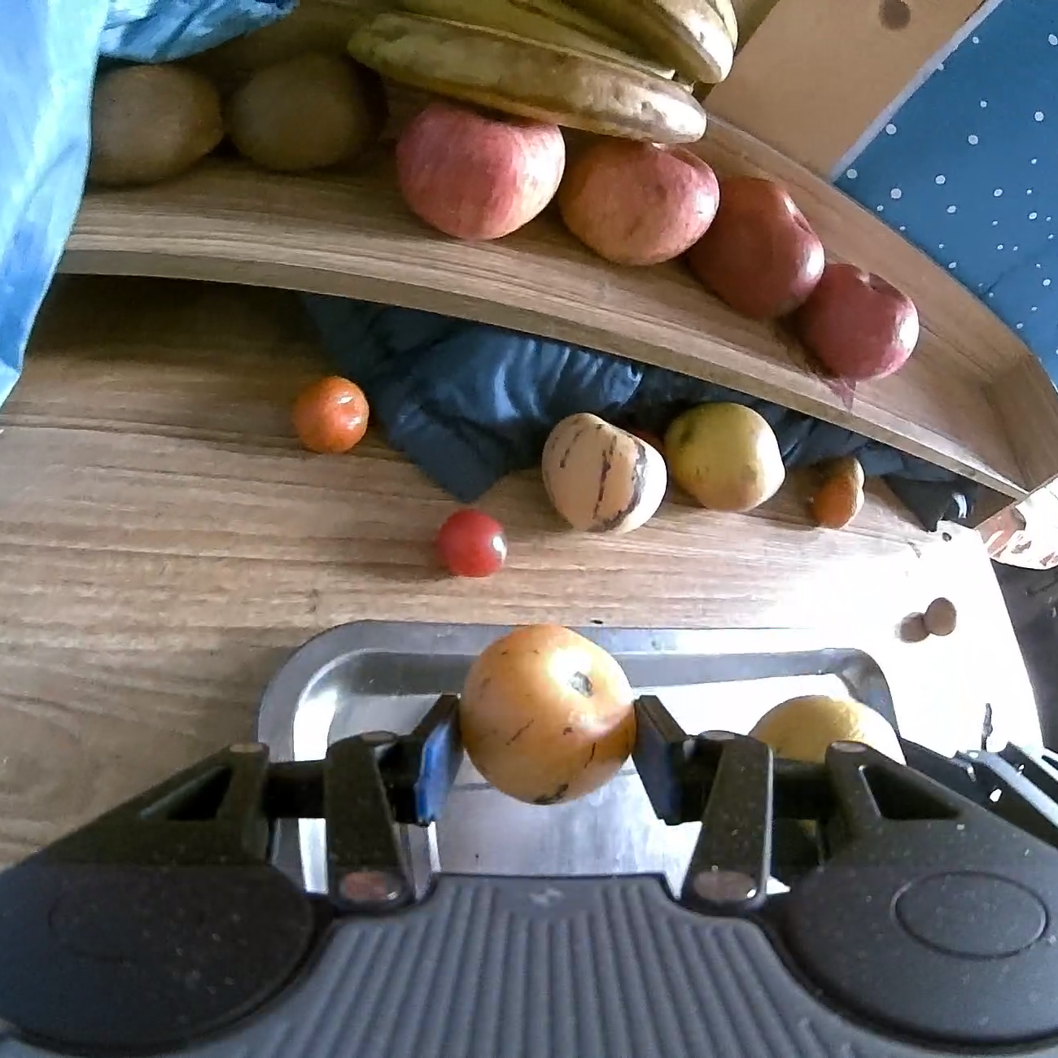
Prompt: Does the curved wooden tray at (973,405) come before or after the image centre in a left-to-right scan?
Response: after

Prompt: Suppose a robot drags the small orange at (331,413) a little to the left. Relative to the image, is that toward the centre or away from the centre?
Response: away from the centre

